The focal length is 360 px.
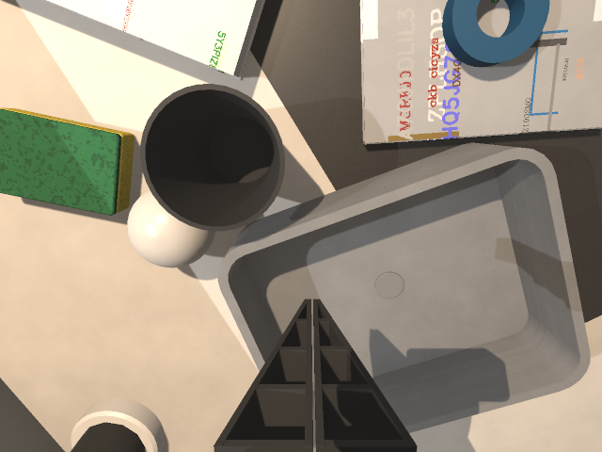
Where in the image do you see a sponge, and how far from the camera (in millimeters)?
(65, 162), 279 millimeters

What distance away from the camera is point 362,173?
304 millimetres

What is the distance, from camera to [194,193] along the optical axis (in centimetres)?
25.0

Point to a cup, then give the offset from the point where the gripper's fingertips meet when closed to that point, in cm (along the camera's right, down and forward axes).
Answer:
(213, 157), offset (-7.9, -9.7, 14.2)

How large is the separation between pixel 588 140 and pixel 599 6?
3.84 inches

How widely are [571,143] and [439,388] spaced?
233 millimetres

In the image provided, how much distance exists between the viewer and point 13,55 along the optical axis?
28.6 centimetres

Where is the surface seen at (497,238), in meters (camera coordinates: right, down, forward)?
(0.172, 0.011, 0.313)

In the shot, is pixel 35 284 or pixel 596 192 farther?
pixel 35 284

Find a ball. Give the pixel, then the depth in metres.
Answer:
(165, 235), 0.254 metres

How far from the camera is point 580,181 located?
301 millimetres

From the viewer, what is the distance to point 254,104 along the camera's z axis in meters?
0.20

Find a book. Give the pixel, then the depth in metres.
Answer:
[470, 97], 0.274 metres

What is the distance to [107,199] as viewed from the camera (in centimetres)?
28.6

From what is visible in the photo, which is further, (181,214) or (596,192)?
(596,192)

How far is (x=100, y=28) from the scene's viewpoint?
279 millimetres

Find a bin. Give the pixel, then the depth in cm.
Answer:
(456,272), 32.3 cm

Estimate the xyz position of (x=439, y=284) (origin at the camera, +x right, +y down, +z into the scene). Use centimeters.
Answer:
(12.7, 5.4, 32.6)

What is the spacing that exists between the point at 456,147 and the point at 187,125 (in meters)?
0.21

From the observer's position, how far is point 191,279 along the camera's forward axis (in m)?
0.34

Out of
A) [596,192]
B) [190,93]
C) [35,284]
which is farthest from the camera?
[35,284]

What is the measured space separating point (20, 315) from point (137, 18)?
0.30 meters
